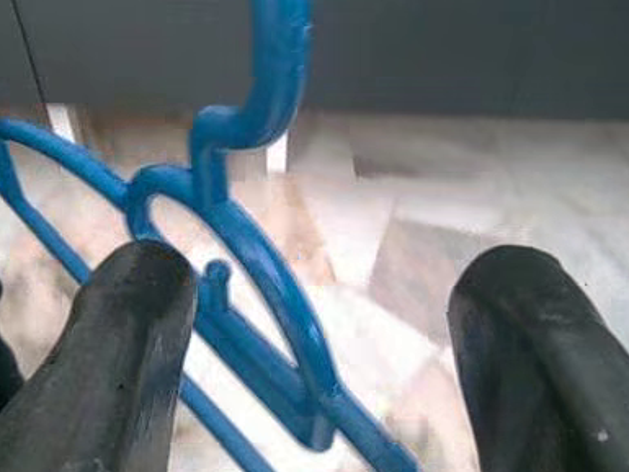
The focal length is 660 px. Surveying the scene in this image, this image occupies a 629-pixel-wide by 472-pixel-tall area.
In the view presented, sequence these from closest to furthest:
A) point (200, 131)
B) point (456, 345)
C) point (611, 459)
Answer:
point (611, 459), point (456, 345), point (200, 131)

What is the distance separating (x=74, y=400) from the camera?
2.41 inches

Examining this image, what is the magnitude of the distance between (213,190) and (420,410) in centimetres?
82.6

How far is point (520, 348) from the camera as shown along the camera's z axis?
0.079 meters

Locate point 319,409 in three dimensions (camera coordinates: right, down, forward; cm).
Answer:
(0.1, 4.1, 15.3)

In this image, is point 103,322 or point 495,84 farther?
point 495,84

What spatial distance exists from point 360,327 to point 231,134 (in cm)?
89.2

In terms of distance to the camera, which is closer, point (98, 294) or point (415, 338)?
point (98, 294)

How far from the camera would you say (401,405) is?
0.915 m

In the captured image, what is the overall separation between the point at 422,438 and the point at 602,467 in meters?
0.870

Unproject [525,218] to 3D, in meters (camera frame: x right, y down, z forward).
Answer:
(0.369, -0.031, 1.176)

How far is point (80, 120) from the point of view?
3.780 ft

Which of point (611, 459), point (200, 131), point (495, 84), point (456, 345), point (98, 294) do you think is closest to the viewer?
point (611, 459)

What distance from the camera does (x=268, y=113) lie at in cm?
11.6

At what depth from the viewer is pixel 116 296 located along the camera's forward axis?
0.269ft

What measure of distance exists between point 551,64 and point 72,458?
3.283ft

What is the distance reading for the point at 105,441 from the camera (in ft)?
0.191

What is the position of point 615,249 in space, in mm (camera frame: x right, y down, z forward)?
(503, 23, 1129)

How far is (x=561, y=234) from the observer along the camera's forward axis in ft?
3.770

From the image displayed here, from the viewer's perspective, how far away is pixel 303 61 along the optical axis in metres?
0.107

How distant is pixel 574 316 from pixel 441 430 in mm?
866

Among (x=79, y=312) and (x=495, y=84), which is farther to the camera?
(x=495, y=84)

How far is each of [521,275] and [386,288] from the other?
38.26 inches
